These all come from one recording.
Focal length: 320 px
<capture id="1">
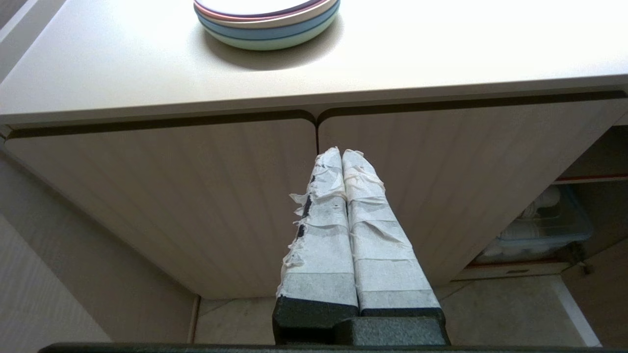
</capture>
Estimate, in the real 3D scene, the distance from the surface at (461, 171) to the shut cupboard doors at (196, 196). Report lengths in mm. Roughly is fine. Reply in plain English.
The 3D distance between the surface at (461, 171) and the shut cupboard doors at (196, 196) comes to 444 millimeters.
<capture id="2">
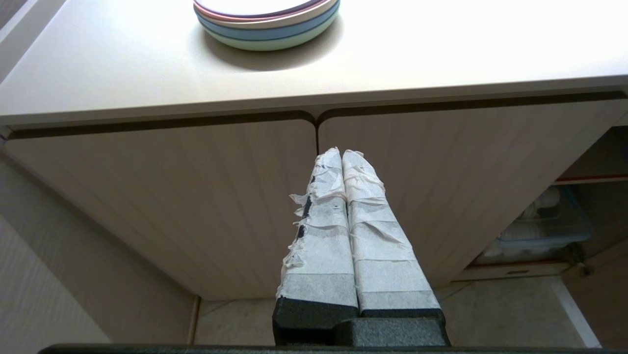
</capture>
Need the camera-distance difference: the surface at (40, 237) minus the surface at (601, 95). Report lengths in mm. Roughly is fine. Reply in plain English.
The distance from the camera to the surface at (40, 237) exceeds that to the surface at (601, 95) by 156 millimeters.
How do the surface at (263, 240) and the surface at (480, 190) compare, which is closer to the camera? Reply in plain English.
From the camera's viewpoint, the closer of the surface at (263, 240) and the surface at (480, 190) is the surface at (480, 190).
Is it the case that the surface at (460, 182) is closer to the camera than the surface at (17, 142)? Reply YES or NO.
NO
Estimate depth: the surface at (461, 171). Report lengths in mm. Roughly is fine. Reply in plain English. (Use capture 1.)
Seen from the camera, the surface at (461, 171) lies at a depth of 518 millimeters.
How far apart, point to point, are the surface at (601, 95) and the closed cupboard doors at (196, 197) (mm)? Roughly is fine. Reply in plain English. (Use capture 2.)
Going straight from the surface at (601, 95) to the closed cupboard doors at (196, 197) covers 600 millimeters.
